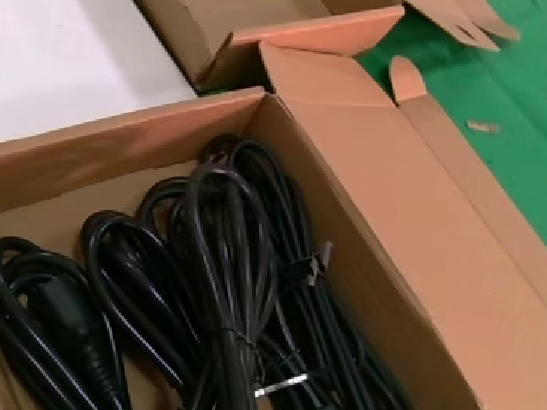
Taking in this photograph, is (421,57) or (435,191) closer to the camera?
(435,191)

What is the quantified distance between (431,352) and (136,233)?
0.521ft

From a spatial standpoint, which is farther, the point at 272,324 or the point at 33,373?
the point at 272,324

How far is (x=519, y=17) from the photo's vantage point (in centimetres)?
65.8

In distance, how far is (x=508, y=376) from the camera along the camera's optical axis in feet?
1.118

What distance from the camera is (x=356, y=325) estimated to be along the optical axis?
0.317m

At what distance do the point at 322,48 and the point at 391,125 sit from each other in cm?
7.9

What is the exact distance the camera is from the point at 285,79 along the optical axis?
35.9 centimetres

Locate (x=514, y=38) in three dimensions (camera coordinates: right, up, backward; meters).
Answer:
(0.236, 0.164, -0.606)

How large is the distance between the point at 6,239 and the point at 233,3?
279 millimetres

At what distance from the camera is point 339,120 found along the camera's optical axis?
385mm

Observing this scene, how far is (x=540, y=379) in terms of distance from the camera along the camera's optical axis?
14.71 inches

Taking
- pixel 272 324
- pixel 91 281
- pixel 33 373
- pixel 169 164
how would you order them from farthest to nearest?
1. pixel 169 164
2. pixel 272 324
3. pixel 91 281
4. pixel 33 373

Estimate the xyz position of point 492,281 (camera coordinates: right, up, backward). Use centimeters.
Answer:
(14.9, -5.3, -41.5)

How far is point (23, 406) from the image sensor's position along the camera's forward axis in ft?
0.769

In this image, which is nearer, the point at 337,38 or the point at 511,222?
the point at 337,38

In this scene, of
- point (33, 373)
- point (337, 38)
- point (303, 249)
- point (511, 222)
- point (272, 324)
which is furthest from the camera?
point (511, 222)

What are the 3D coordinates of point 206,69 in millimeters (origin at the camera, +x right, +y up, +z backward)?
(-43, 85, -369)

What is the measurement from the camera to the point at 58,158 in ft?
0.863

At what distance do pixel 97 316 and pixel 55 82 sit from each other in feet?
0.516

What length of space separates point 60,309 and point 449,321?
0.653ft

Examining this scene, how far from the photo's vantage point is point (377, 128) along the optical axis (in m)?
0.433

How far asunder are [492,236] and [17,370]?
34.4 cm
